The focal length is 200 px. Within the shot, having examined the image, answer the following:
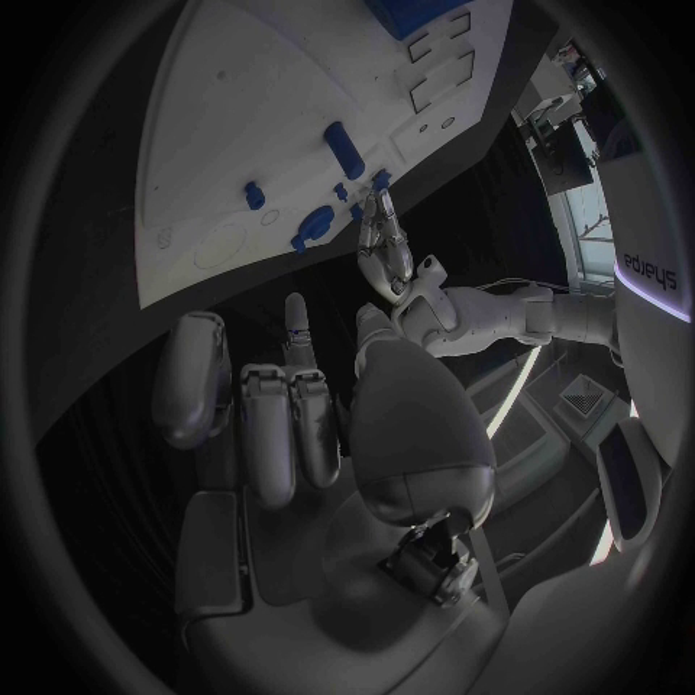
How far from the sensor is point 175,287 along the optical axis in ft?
0.526

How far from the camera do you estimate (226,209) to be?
4.62 inches

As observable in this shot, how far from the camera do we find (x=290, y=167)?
12.7 cm

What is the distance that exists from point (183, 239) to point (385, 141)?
0.759ft

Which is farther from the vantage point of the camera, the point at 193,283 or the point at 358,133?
the point at 193,283

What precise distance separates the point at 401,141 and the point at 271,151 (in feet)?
0.574

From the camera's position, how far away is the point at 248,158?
0.093 m

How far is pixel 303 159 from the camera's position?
0.128m

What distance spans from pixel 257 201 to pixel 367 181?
191 mm

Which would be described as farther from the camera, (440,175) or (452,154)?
(440,175)

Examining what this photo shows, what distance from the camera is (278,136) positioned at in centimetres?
9.2

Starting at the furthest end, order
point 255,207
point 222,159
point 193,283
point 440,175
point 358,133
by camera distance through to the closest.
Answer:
point 440,175 → point 193,283 → point 358,133 → point 255,207 → point 222,159

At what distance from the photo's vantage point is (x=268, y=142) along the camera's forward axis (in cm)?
9.2

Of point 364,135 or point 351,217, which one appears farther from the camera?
point 351,217

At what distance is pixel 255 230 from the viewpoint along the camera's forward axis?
196 mm

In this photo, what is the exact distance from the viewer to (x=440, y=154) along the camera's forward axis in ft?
0.957

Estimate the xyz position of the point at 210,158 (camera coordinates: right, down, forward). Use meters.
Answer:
(-0.074, -0.084, 0.073)

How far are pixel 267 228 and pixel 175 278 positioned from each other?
11.5 cm

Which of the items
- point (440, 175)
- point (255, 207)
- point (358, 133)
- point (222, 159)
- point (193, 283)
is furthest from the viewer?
point (440, 175)

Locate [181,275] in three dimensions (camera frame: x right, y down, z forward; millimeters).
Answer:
(-168, -60, 155)

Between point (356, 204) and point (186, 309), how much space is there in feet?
1.036

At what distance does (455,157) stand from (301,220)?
0.409 meters

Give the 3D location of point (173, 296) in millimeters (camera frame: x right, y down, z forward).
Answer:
(-207, -50, 178)
